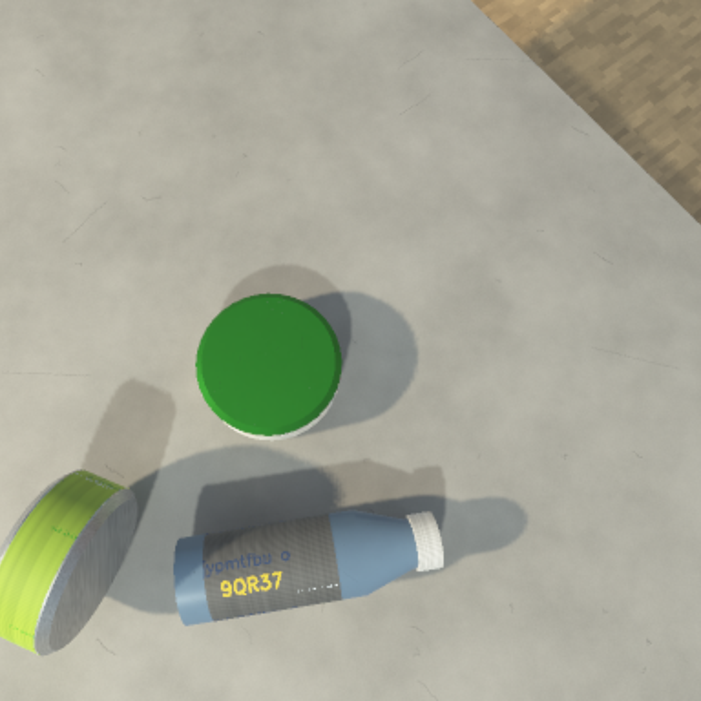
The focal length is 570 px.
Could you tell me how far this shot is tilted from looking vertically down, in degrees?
15

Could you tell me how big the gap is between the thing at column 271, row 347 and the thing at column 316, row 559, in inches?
1.8

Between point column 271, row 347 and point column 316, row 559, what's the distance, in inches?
4.6

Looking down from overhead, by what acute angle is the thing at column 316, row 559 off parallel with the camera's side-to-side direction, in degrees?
10

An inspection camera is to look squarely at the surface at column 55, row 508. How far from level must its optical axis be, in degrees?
53

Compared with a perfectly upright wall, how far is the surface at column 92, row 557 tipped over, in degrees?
0

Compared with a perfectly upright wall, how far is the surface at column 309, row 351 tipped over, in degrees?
90

